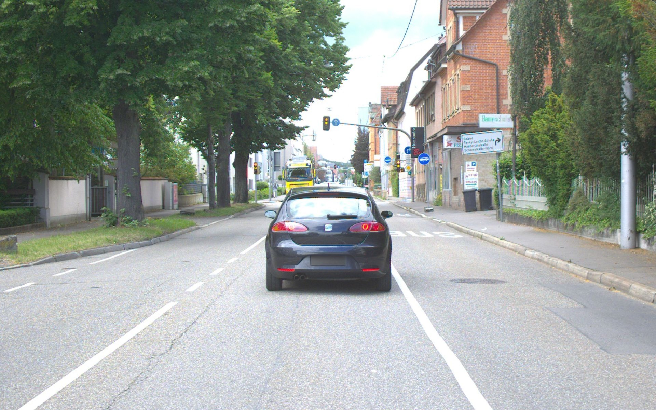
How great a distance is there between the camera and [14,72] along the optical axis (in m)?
36.9

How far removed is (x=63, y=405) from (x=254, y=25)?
25945 mm

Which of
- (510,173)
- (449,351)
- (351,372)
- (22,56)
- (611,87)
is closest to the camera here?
(351,372)

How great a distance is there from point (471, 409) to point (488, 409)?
118mm

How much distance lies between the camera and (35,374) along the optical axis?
970cm

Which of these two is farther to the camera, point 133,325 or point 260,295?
point 260,295

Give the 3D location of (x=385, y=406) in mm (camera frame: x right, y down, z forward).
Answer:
(409, 1400, 8011)

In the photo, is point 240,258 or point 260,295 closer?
point 260,295

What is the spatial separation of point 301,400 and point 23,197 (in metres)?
33.4

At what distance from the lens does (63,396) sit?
28.3 ft

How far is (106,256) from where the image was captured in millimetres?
27263

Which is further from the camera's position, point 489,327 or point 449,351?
point 489,327

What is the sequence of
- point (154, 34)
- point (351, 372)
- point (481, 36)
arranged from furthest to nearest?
1. point (481, 36)
2. point (154, 34)
3. point (351, 372)

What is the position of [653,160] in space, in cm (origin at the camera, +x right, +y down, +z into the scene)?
(628, -76, 2243)

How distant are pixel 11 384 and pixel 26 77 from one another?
105 ft

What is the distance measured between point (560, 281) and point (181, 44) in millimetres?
15998

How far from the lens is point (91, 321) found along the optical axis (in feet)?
44.6

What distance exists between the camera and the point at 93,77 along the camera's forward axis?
35785mm

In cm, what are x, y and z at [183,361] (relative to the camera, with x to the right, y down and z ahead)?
(-124, 140, 1024)

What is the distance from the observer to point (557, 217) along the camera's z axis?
32.9m

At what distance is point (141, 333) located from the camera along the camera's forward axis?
40.0 ft

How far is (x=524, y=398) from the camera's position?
27.6 ft

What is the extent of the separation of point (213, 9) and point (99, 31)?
11.4 ft
